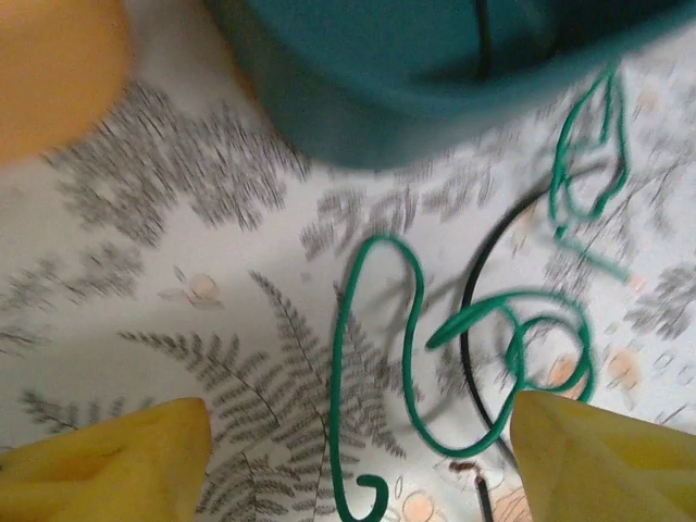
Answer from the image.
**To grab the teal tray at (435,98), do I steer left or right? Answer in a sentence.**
Measured against the claw, the teal tray at (435,98) lies right.

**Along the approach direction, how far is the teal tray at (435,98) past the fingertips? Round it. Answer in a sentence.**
In the gripper's forward direction, the gap from the tips to the teal tray at (435,98) measures 0.03 meters.

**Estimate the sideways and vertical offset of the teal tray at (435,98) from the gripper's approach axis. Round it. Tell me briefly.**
It's 0.02 meters to the right and 0.06 meters up.

